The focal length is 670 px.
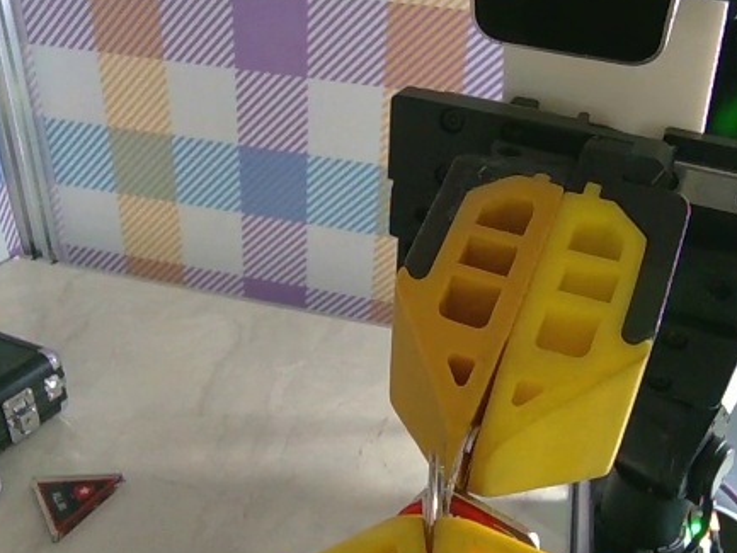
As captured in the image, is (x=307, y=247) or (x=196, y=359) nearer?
(x=196, y=359)

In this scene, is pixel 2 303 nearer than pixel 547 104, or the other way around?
pixel 547 104

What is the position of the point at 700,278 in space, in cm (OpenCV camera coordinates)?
(8.4, 0.0, 16.2)

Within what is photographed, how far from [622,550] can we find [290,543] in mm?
245

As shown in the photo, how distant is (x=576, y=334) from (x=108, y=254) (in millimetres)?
923

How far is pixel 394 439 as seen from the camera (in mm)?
599

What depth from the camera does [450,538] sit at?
0.081 metres

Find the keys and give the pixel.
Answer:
(463, 504)

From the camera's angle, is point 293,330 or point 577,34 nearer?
point 577,34

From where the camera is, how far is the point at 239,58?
2.565ft

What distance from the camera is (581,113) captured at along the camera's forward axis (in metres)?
0.167

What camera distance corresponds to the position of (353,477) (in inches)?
21.84

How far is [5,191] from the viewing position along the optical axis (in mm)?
907

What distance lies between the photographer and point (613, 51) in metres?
0.136

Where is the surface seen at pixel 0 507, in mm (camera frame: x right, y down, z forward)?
(-275, 174, 516)

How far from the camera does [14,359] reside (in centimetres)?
57.6

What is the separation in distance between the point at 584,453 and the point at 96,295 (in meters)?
0.779

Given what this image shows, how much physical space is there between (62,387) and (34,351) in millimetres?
39
